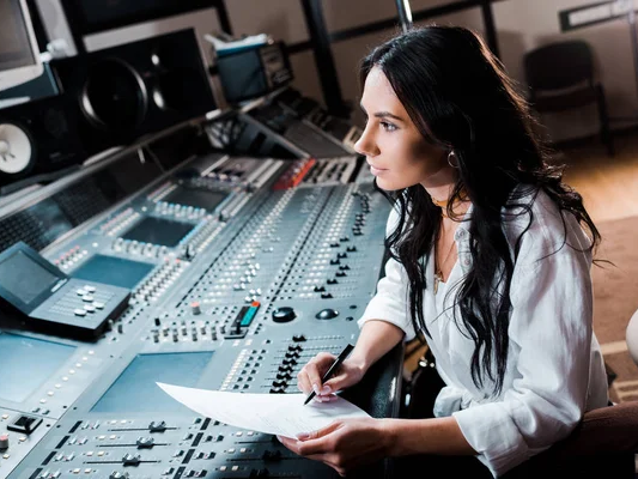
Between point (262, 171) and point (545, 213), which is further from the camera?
point (262, 171)

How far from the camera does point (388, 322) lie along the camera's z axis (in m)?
1.37

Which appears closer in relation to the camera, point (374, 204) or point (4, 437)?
point (4, 437)

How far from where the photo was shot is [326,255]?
1.82 metres

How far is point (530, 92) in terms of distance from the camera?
17.3 ft

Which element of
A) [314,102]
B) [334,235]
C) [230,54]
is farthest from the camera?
[314,102]

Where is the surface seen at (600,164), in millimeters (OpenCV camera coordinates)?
(1997, -531, 4741)

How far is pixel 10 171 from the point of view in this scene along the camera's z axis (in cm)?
204

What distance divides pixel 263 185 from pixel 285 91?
158 cm

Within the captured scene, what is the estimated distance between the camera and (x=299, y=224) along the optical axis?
83.0 inches

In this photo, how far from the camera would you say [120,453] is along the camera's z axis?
1.14 metres

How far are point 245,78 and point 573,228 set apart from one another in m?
2.64

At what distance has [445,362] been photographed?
1.36m

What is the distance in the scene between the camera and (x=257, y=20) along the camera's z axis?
5.27 meters

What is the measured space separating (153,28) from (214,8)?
49 cm

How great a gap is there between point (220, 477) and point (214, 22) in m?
4.73

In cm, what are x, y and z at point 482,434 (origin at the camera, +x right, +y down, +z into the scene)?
(26, 30, 105)

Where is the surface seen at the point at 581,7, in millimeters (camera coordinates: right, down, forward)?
(1990, -1759, 5073)

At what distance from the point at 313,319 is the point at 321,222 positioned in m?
0.66

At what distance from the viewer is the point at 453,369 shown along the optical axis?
1332 mm

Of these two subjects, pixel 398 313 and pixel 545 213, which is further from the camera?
pixel 398 313

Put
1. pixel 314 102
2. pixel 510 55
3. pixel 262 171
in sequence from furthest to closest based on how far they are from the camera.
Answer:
pixel 510 55, pixel 314 102, pixel 262 171

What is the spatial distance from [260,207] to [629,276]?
1776mm
